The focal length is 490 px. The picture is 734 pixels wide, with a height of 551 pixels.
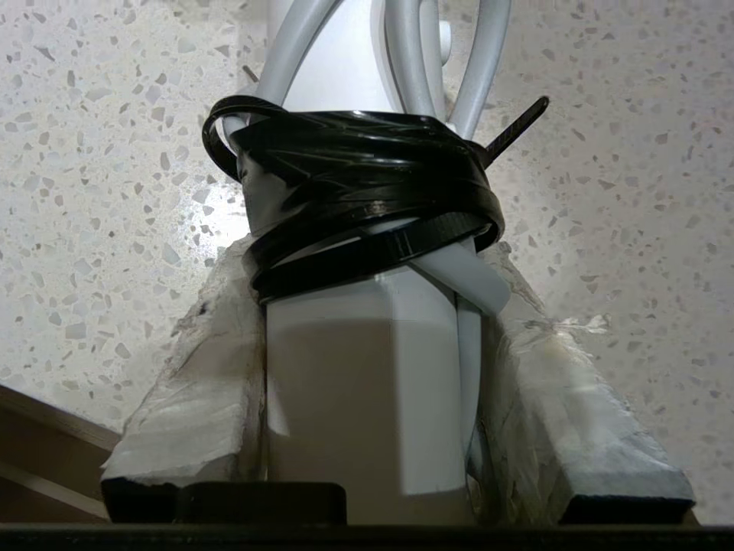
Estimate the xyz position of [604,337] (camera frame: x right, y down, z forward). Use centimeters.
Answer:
(7.5, 2.0, 16.3)

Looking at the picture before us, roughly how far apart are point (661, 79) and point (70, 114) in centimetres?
18.5

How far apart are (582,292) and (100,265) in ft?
0.493

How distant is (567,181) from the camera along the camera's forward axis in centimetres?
16.1

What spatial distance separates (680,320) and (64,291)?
19.4 centimetres

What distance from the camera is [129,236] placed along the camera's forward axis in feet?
0.468

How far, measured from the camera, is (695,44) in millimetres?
165

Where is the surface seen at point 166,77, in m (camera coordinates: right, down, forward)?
(-0.061, -0.060, 0.144)

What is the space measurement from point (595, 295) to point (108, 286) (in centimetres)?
15.2

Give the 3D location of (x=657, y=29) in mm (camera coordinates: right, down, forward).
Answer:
(92, -78, 164)

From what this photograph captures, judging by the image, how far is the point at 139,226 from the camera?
0.143 metres

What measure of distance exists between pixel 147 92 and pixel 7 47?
0.143 feet

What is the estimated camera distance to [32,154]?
13.9 centimetres

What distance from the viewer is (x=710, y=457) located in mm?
167

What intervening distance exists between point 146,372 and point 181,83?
88 millimetres

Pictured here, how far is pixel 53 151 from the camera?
0.458 feet

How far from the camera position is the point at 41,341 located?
138 mm

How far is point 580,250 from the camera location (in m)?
0.162
